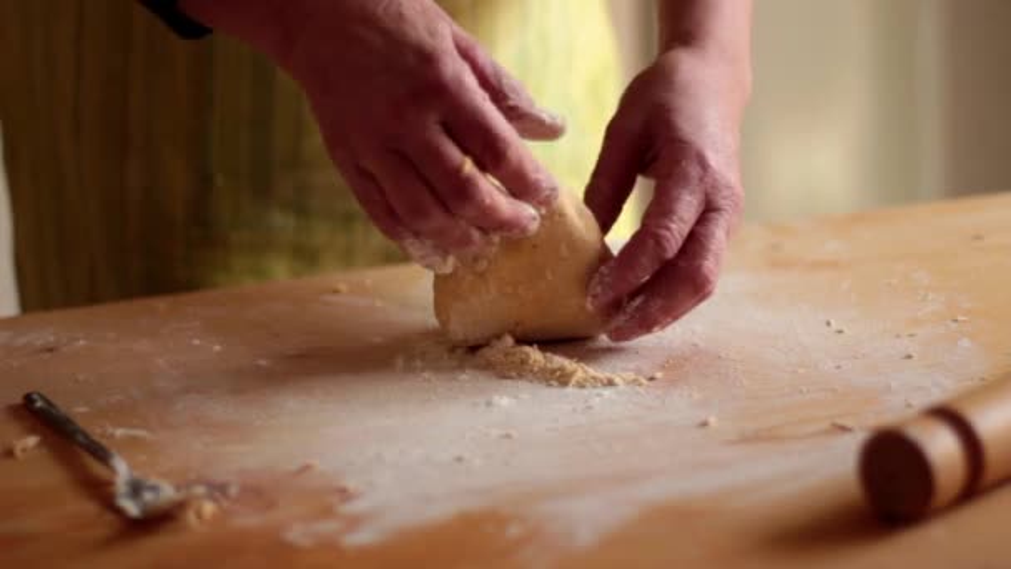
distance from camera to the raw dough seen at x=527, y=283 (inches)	43.1
